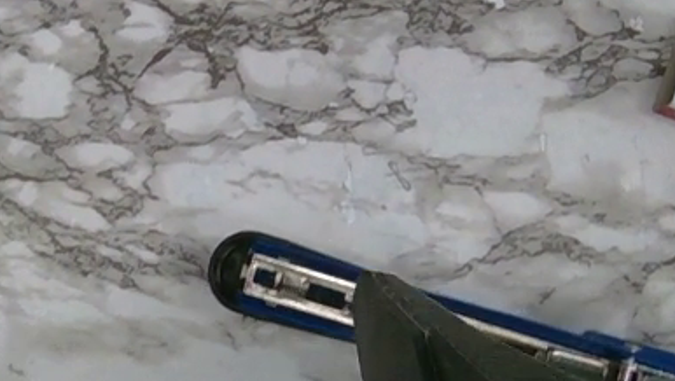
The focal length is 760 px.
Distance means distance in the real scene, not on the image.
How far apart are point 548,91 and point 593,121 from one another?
20mm

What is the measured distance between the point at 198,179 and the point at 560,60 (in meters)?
0.14

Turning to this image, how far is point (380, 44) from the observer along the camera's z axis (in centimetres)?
28.8

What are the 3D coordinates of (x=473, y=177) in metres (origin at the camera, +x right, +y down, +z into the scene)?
(0.048, -0.005, 0.291)

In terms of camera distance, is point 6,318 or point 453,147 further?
point 453,147

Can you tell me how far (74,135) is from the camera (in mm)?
262

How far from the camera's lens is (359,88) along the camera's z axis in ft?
0.93

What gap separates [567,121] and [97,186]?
0.576 ft

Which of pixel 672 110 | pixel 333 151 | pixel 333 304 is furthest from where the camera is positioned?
pixel 672 110

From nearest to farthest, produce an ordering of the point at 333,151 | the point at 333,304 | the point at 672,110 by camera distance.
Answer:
the point at 333,304 → the point at 333,151 → the point at 672,110

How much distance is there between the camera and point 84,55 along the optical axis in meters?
0.27

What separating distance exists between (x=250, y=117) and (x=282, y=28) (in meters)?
0.04

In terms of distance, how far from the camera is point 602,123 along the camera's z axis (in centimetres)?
30.3

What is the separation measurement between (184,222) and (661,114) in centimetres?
18.4

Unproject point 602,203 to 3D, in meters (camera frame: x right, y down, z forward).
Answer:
(0.096, 0.005, 0.300)

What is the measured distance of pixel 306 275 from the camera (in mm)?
249

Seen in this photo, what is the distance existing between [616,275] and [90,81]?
0.676ft

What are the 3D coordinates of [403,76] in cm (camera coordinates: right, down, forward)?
(2.3, -4.2, 28.9)

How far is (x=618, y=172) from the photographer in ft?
0.99

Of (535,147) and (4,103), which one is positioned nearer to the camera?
(4,103)

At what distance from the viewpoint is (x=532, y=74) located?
0.30 meters

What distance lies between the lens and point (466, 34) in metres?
0.29

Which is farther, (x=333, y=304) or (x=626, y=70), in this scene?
(x=626, y=70)
